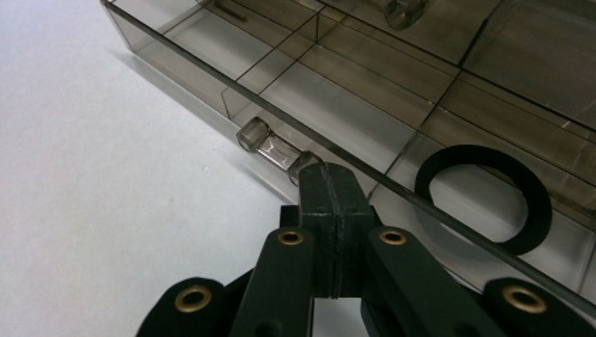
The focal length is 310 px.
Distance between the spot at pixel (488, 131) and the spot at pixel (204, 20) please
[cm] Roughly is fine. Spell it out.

sixteen centimetres

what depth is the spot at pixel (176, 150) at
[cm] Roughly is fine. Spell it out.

fourteen centimetres

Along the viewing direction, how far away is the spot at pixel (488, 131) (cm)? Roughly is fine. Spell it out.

twelve centimetres

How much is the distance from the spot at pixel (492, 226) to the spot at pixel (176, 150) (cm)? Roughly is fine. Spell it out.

thirteen centimetres

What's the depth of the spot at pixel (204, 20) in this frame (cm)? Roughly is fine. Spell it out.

eighteen centimetres

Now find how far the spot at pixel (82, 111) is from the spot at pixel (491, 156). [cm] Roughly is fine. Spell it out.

nineteen centimetres

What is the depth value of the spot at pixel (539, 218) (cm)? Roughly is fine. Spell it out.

twelve centimetres

